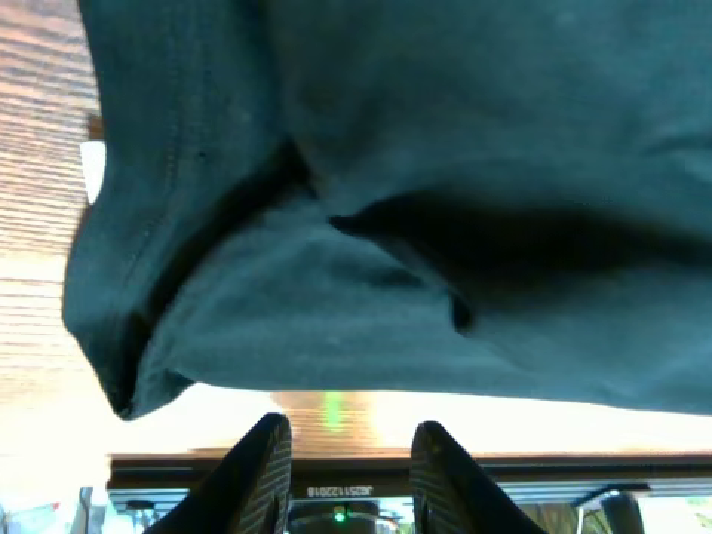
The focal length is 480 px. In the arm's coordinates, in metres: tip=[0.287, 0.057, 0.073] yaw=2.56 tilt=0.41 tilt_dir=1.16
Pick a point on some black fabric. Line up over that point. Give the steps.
Black fabric: at (473, 195)
Where the gripper would land: (335, 198)
Error right in the image ≈ 0.044 m
Error up in the image ≈ -0.007 m
Image right, in the arm's axes = (cos(yaw), sin(yaw)) = (cos(2.56), sin(2.56)) = (-0.836, 0.549)
Image up, in the arm's axes = (-sin(yaw), cos(yaw)) = (-0.549, -0.836)
Move = error right × image right + error up × image up = 0.044 × (-0.836, 0.549) + (-0.007) × (-0.549, -0.836) = (-0.033, 0.030) m
Goal = tip + move = (0.287, 0.057) + (-0.033, 0.030) = (0.254, 0.087) m
Distance to move = √((-0.033)² + 0.030²) = 0.045 m
Lined up already (within 0.02 m)? 0.045 ≥ 0.02, so no
